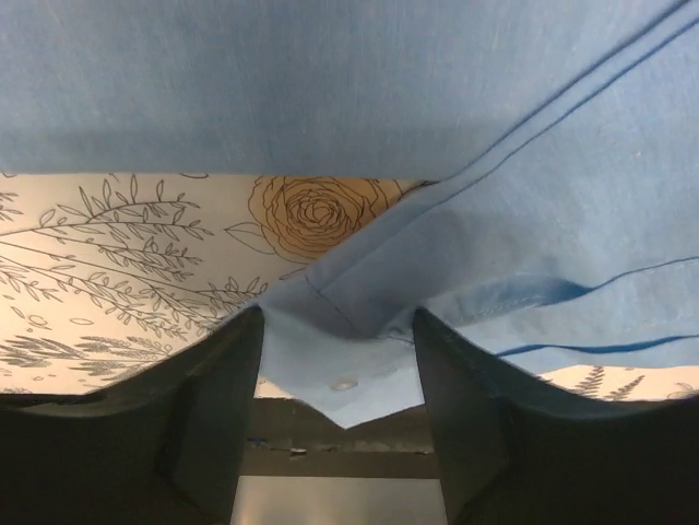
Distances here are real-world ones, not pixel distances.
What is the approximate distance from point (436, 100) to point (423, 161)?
15 mm

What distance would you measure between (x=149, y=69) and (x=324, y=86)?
3.5 centimetres

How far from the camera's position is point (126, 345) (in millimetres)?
169

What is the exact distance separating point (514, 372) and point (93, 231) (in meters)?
0.117

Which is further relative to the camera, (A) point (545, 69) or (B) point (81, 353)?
(B) point (81, 353)

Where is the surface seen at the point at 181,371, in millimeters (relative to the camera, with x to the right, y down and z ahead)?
(-33, 22, 88)

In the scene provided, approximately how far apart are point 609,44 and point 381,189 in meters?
0.054

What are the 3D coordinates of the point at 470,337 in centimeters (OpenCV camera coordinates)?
(4.5, 2.4, 14.7)

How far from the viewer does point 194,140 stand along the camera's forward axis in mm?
97

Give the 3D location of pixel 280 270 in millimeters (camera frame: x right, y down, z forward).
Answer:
(-19, 1, 134)

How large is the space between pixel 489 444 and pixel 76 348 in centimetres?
16.5

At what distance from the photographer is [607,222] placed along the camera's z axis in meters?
0.106

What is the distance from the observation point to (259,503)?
35.1 cm

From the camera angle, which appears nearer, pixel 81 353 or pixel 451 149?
pixel 451 149

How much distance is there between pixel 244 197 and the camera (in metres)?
0.112

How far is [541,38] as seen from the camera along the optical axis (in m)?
0.076

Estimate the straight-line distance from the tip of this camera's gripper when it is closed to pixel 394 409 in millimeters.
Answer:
67

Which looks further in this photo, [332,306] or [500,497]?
[332,306]

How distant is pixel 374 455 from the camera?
0.846ft

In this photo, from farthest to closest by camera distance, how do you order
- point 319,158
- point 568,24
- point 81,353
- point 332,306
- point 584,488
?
1. point 81,353
2. point 332,306
3. point 319,158
4. point 568,24
5. point 584,488

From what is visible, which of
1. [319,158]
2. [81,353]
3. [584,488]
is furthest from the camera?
[81,353]

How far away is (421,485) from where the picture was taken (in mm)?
303

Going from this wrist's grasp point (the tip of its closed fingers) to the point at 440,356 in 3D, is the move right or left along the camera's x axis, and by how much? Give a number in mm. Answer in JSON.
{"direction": "right", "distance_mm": 26}

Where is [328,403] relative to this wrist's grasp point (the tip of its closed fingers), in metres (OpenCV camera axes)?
(-0.004, 0.040, 0.033)

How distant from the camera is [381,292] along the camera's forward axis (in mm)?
128

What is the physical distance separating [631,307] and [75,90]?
0.158m

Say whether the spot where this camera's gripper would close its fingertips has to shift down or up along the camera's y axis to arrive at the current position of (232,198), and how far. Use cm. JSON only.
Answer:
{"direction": "up", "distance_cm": 3.6}
